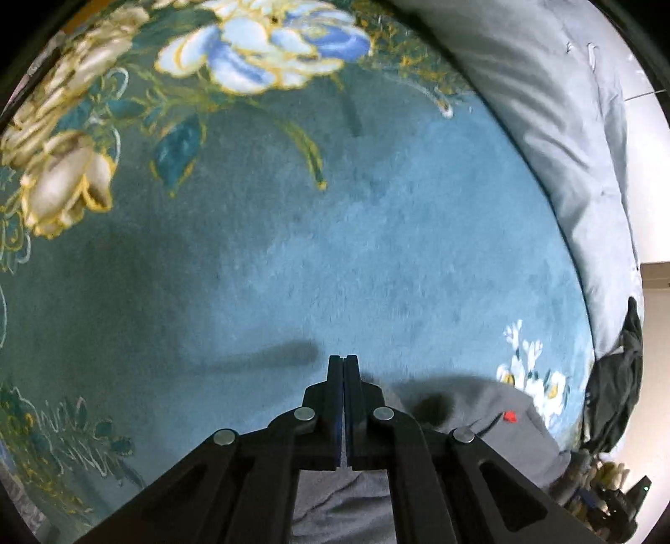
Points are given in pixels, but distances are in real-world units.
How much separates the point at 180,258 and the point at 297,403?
0.098 metres

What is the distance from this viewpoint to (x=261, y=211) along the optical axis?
4.95 inches

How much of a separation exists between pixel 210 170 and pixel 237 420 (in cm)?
13.6

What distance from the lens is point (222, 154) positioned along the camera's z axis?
119 mm

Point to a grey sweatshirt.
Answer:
[460,418]

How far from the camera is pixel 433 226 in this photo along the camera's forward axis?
156 millimetres

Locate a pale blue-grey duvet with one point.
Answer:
[565,125]

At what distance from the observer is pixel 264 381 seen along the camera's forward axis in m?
0.124

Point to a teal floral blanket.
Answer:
(335, 251)

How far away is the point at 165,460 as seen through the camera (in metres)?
0.102

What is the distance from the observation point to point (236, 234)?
12.2cm

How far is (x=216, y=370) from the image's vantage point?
117 millimetres

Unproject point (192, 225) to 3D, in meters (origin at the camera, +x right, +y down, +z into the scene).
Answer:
(-0.073, -0.032, 0.115)

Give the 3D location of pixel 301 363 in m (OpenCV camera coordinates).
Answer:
(-0.018, 0.039, 0.130)

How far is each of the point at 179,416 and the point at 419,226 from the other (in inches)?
7.08

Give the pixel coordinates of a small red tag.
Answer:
(508, 416)

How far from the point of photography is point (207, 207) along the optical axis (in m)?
0.117

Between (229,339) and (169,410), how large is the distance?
0.185 feet
